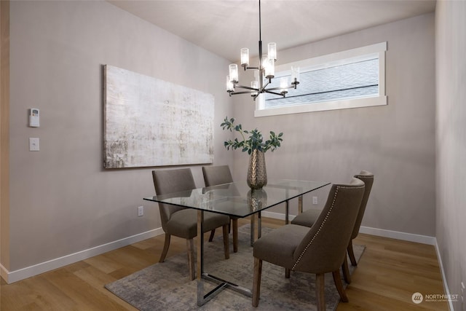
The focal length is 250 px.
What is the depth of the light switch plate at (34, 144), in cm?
221.5
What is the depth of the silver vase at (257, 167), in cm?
241.4
